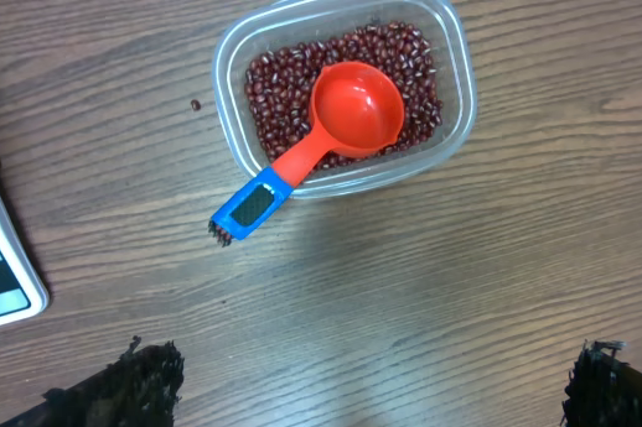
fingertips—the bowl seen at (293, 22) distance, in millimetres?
224 millimetres
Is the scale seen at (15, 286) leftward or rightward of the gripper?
left
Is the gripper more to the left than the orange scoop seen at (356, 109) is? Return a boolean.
false
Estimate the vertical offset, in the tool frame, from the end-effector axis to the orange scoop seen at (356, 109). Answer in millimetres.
up 27 millimetres
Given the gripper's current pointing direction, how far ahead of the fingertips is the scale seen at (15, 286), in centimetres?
17.3 centimetres
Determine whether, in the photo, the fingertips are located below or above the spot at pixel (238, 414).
above
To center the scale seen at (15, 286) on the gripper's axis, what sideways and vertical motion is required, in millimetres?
left 269 millimetres, down 95 millimetres
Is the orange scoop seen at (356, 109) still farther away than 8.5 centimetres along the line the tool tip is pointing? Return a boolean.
true
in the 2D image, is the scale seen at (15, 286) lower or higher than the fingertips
higher
